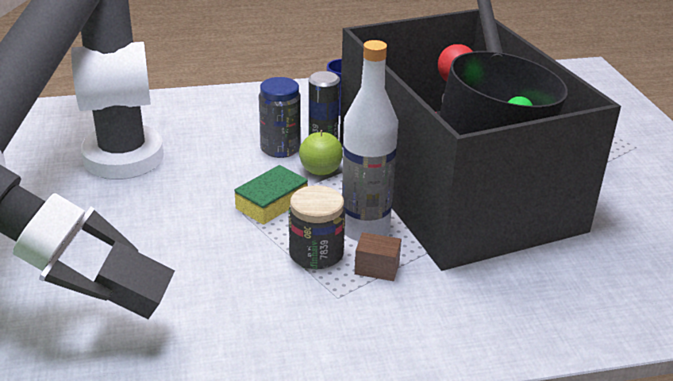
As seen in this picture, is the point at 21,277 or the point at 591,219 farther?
the point at 591,219

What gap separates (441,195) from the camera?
1.118 metres

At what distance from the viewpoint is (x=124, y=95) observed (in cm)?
127.8

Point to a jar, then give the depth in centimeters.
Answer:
[317, 227], 111.4 centimeters

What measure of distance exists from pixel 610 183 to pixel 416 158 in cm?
40.0

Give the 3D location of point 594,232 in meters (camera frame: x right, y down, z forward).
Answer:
(0.398, 0.065, 1.252)

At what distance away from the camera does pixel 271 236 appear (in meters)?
1.222

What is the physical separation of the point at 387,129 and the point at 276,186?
0.234 m

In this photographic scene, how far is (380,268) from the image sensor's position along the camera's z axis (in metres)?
1.136

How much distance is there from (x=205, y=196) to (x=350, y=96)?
0.960 ft

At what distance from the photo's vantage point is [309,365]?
39.78 inches

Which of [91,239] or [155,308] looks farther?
[91,239]

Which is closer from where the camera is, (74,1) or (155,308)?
(155,308)

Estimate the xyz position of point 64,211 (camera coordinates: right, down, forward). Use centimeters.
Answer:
(-32.5, 2.5, 97.3)

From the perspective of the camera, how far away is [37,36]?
109.1cm

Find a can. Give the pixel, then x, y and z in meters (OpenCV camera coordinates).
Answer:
[324,103], at (-0.021, -0.147, 1.372)

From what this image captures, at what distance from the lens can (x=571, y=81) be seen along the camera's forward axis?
3.965 feet

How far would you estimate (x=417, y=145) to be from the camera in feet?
3.802

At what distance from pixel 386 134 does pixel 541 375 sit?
1.229ft
